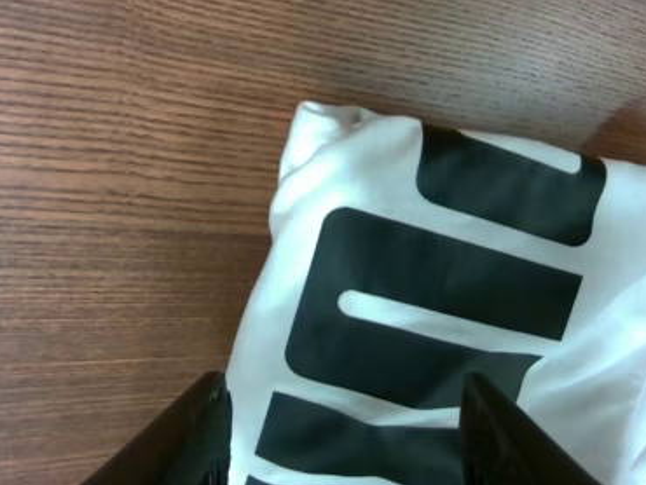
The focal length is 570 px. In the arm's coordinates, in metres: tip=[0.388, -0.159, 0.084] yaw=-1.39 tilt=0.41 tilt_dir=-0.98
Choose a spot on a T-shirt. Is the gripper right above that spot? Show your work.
T-shirt: pixel (580, 276)
Going straight down, the gripper lands at: (233, 222)
Gap right in the image ≈ 0.097 m
Gap up in the image ≈ -0.014 m
Image right, in the arm's axes = (cos(yaw), sin(yaw)) = (cos(-1.39), sin(-1.39)) = (0.180, -0.984)
Image up, in the arm's axes = (-sin(yaw), cos(yaw)) = (0.984, 0.180)
Move = gap right * image right + gap up * image up = 0.097 * (0.180, -0.984) + (-0.014) * (0.984, 0.180) = (0.004, -0.098) m
Target = tip + move = (0.388, -0.159) + (0.004, -0.098) = (0.392, -0.257) m
Distance to move = sqrt(0.004^2 + (-0.098)^2) = 0.098 m
Lined up (within 0.02 m)? 0.098 >= 0.02, so no
